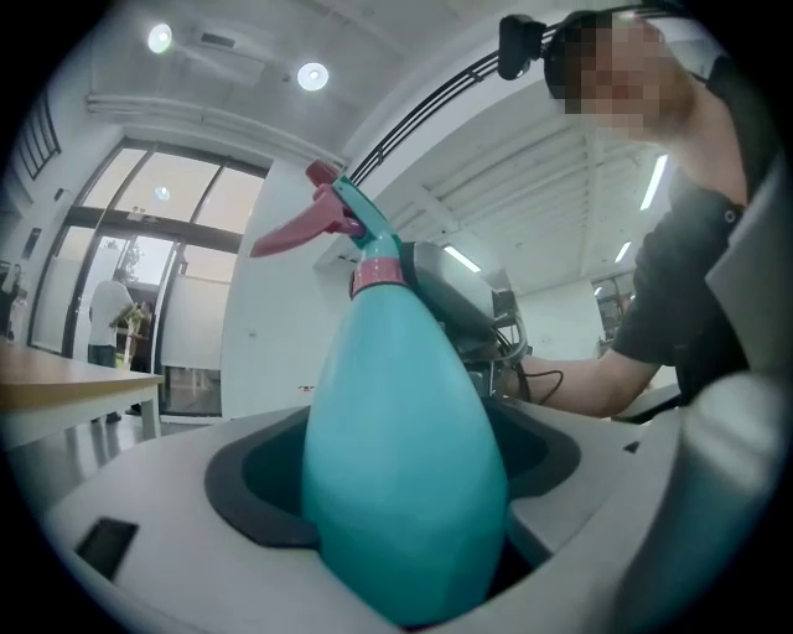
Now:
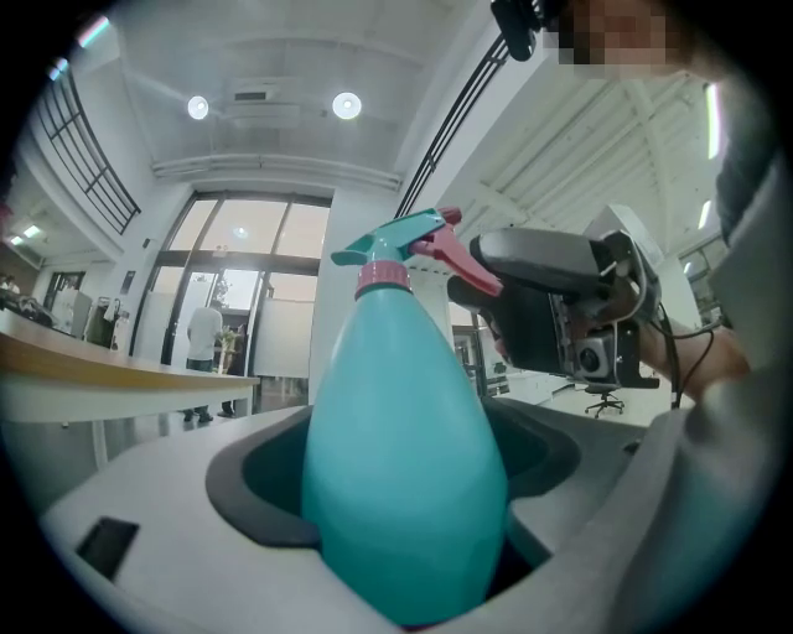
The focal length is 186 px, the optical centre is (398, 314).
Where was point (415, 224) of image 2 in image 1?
moved
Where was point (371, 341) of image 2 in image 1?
moved
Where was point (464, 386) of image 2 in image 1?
moved
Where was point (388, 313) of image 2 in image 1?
moved
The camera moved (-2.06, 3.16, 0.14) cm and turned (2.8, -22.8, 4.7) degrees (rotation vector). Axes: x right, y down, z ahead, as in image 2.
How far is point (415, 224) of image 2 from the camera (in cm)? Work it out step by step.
Match in image 1: it moved, so can't triangulate
Depth by eye ≈ 14.1 cm
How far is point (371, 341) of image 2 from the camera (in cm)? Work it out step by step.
Match in image 1: it moved, so can't triangulate
Depth by eye ≈ 6.9 cm
